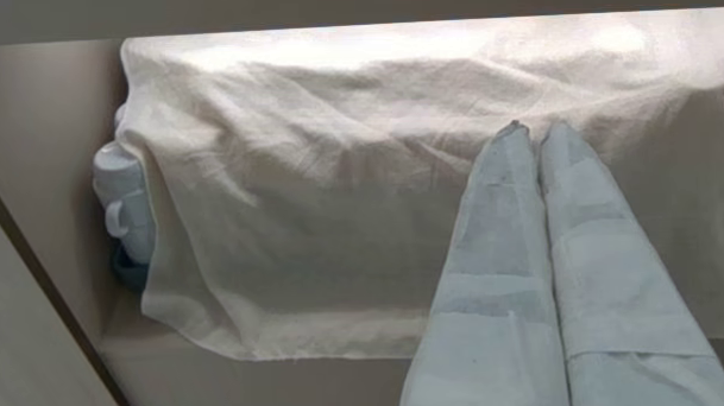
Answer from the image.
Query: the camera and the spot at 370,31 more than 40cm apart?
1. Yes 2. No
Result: 1. Yes
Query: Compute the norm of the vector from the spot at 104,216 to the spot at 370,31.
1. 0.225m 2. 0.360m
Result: 2. 0.360m
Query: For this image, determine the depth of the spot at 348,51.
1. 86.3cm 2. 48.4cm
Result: 1. 86.3cm
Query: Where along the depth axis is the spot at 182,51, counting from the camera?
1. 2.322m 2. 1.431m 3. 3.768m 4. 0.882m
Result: 4. 0.882m
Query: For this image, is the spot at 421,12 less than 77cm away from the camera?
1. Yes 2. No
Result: 1. Yes
